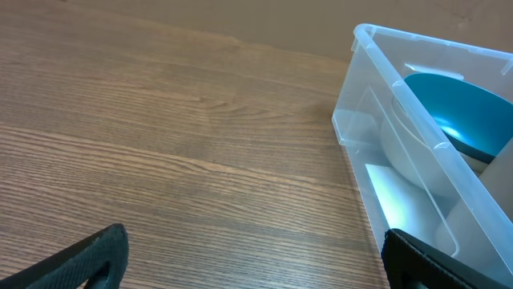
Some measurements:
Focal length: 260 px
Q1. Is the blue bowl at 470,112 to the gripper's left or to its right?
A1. From what I can see, right.

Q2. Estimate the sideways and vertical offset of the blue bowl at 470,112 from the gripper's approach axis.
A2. It's 29.7 centimetres right and 4.5 centimetres down in the gripper's frame.

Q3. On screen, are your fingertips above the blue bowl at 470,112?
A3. No.

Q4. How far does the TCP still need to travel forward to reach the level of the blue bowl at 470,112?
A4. I'd say 27.3 centimetres.

